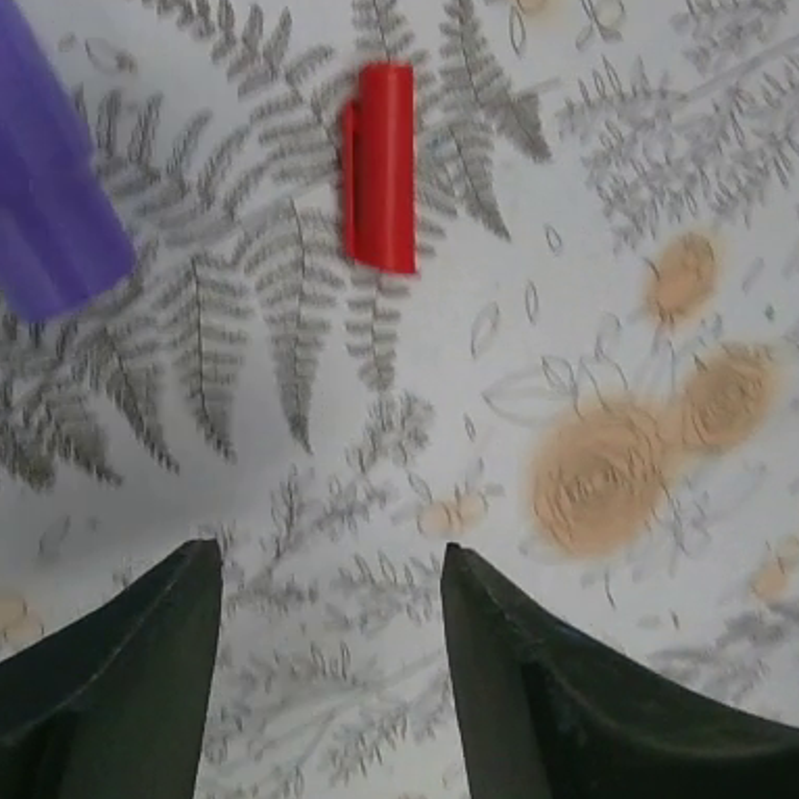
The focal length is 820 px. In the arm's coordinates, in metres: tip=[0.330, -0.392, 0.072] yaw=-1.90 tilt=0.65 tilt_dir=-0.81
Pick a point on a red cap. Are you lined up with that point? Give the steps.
Red cap: pixel (380, 138)
Going straight down, the gripper lands at: (267, 483)
Gap right in the image: about 0.021 m
Gap up in the image: about 0.075 m
Image right, in the arm's axes = (cos(yaw), sin(yaw)) = (cos(-1.90), sin(-1.90)) = (-0.323, -0.946)
Image up, in the arm's axes = (-sin(yaw), cos(yaw)) = (0.946, -0.323)
Move = gap right * image right + gap up * image up = 0.021 * (-0.323, -0.946) + 0.075 * (0.946, -0.323) = (0.064, -0.044) m
Target = tip + move = (0.330, -0.392) + (0.064, -0.044) = (0.394, -0.436) m
Distance to move = sqrt(0.064^2 + (-0.044)^2) = 0.078 m
Lined up (within 0.02 m)? 0.078 >= 0.02, so no
